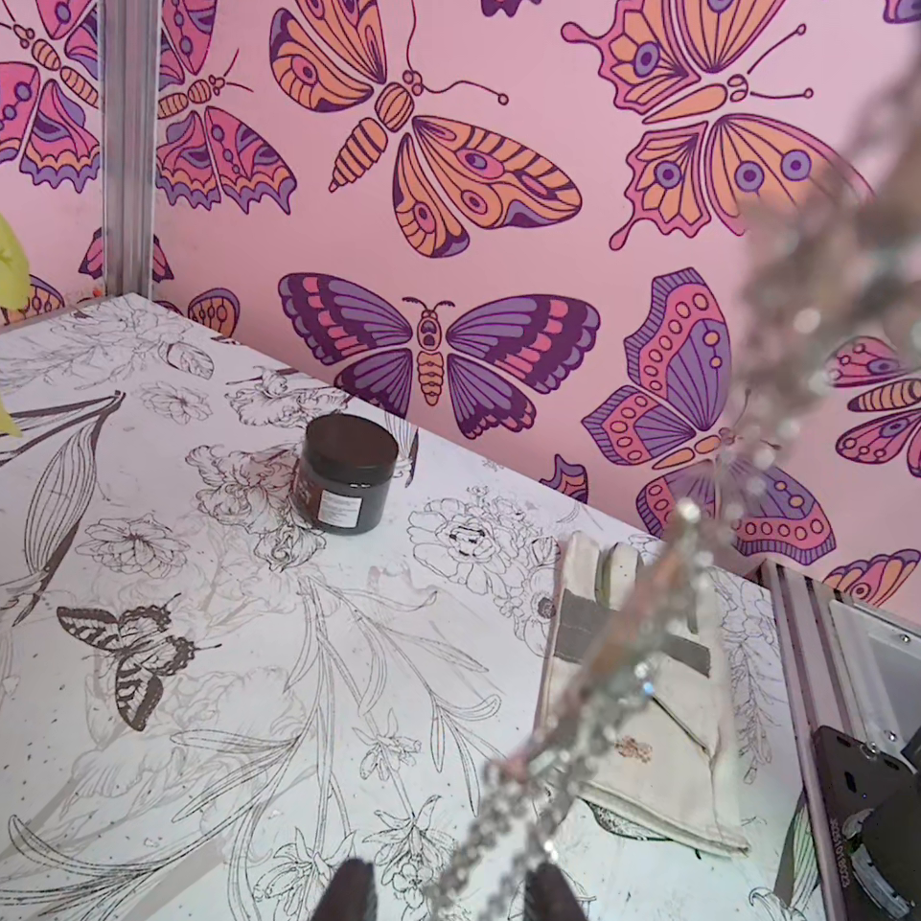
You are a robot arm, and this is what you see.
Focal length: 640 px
Query: If the flower at (129,544) is towed to the left on screen, is it being pulled toward the dark jar?
Result: no
Query: If a detector's box for the dark jar landed squarely on the flower at (129,544), is the box displaced to the right or left of where it belongs?
Result: left
